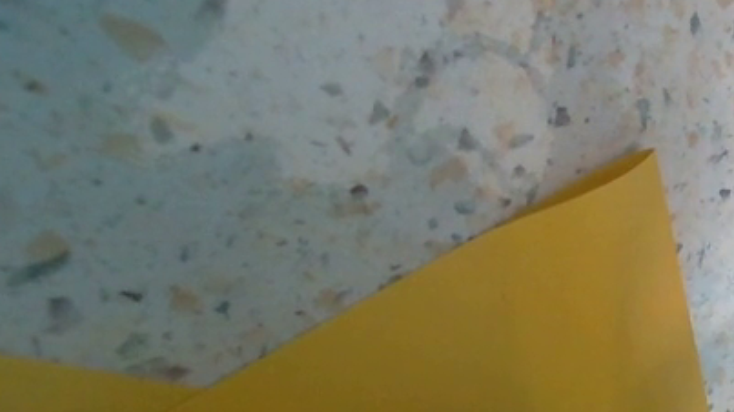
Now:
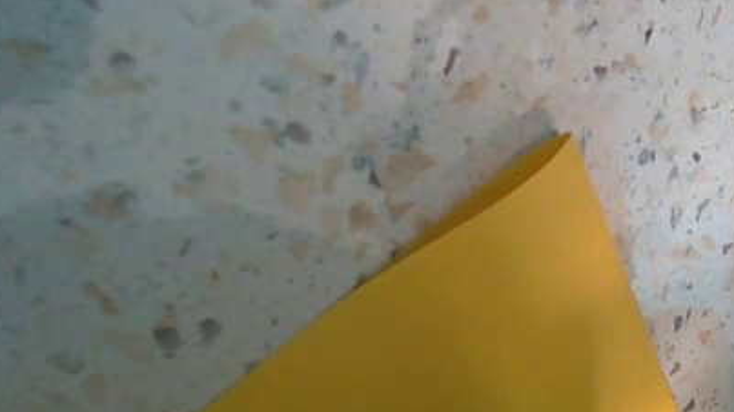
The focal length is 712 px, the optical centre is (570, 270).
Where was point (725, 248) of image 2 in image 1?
out of view
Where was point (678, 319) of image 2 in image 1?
out of view
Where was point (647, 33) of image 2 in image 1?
out of view
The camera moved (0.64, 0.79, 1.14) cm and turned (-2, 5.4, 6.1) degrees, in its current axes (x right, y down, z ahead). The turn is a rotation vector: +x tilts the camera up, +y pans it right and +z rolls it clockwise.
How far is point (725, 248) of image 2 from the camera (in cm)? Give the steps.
Match in image 1: out of view, so can't triangulate
Depth ~ 10.9 cm
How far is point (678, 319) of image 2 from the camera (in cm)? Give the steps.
Match in image 1: out of view, so can't triangulate
Depth ~ 10.7 cm
